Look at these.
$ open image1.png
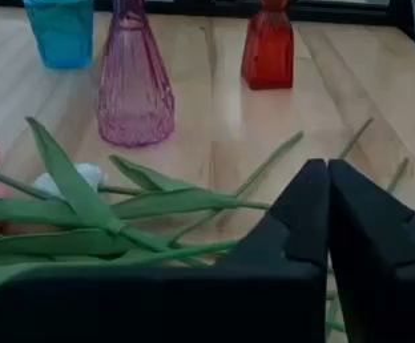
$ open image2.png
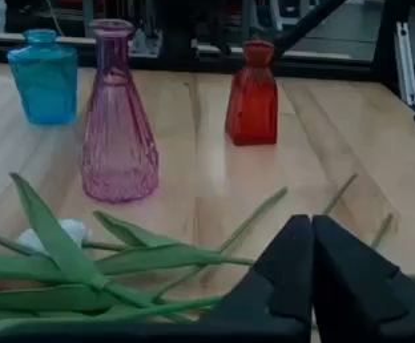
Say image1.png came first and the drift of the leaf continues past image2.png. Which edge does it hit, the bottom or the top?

the bottom

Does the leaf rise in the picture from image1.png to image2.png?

no

